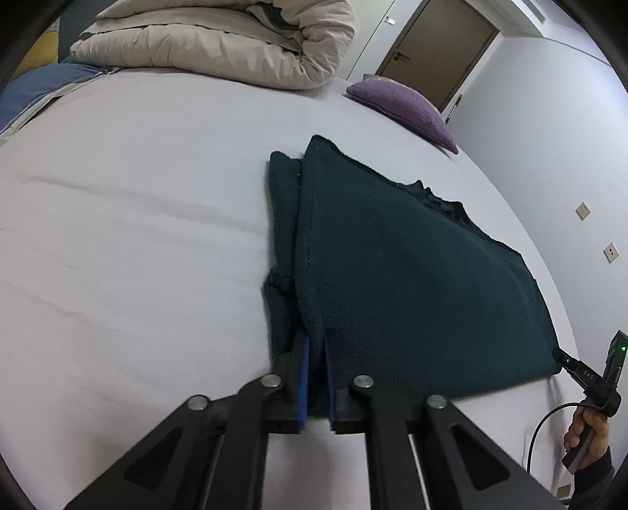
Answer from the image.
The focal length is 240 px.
Quick check: how far is pixel 160,128 from pixel 256,323, in mm? Answer: 252 mm
Which is more close to camera, pixel 256,323 or pixel 266,127? Answer: Pixel 256,323
Which object, pixel 170,386 or pixel 304,288, has more distance to the camera? Answer: Pixel 304,288
Checking: how far is pixel 345,286 from my camera right now, in mm? Answer: 152 mm
How far from the camera would you say pixel 476,264 is, in mm? Answer: 225 mm
